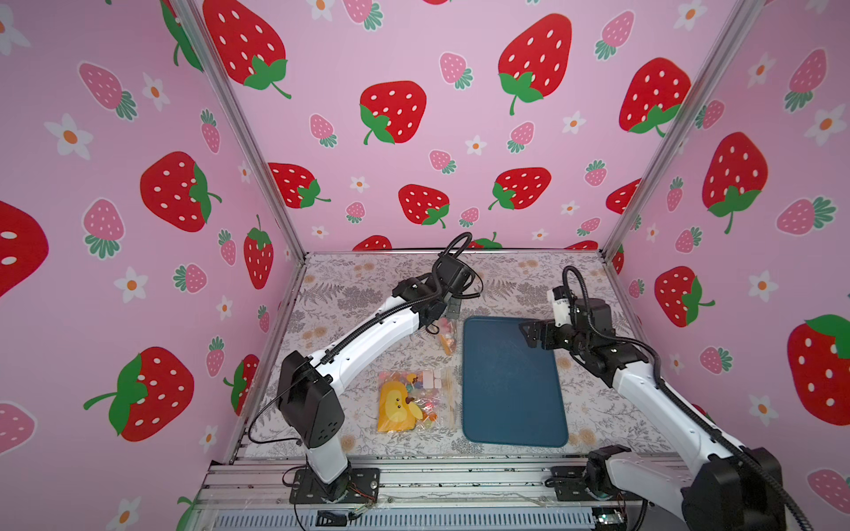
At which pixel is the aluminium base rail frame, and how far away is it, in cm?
(525, 486), 76.9 cm
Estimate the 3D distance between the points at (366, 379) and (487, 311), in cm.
44.1
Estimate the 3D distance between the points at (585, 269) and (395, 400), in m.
0.829
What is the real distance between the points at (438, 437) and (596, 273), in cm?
80.8
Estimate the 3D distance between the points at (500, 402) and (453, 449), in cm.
17.5
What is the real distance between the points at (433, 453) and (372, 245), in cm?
78.7
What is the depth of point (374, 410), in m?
0.871
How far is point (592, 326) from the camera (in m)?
0.624
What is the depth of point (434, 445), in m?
0.817
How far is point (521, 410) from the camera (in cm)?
86.0
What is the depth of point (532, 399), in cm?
88.0
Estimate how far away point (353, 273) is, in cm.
118.5
